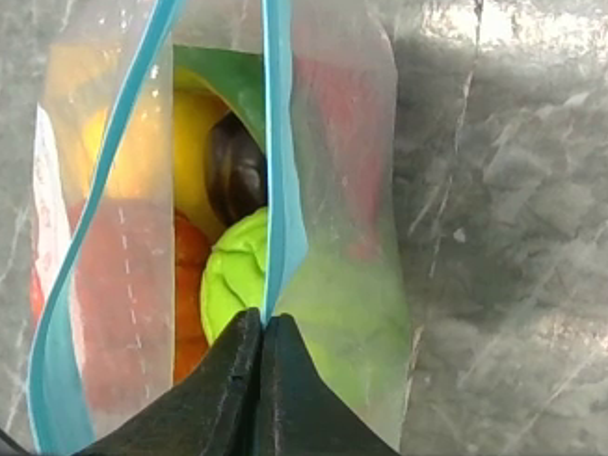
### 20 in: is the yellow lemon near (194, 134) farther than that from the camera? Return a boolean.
false

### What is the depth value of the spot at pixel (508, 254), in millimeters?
271 mm

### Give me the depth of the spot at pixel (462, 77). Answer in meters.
0.276 m

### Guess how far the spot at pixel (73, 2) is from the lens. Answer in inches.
17.1 in

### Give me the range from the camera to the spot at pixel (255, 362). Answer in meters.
0.115 m

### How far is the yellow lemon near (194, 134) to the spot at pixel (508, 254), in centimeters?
12.2 cm

